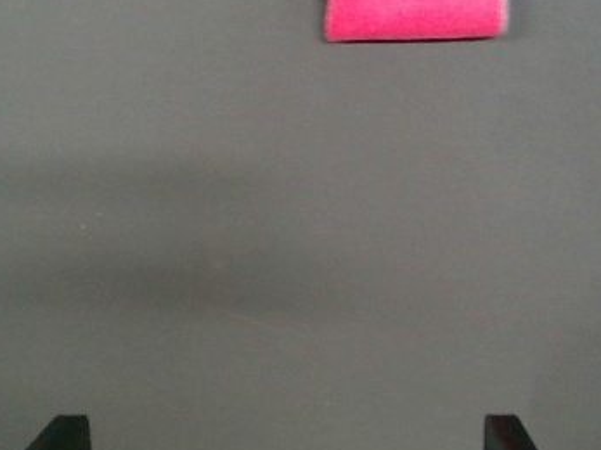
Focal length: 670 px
- Calculate the distance from the spot at x=238, y=75 to the spot at x=523, y=359. I need it in centimeters.
- 31.7 centimeters
- Let me check the distance from the spot at x=288, y=165 to the spot at x=348, y=37. I need it in centimeters.
- 10.6 centimeters
- How far back from the lens is the spot at x=560, y=180 in centimeters?
- 48.8 centimeters
- what depth is the spot at x=63, y=125 at
I need it in centimeters.
- 51.3 centimeters
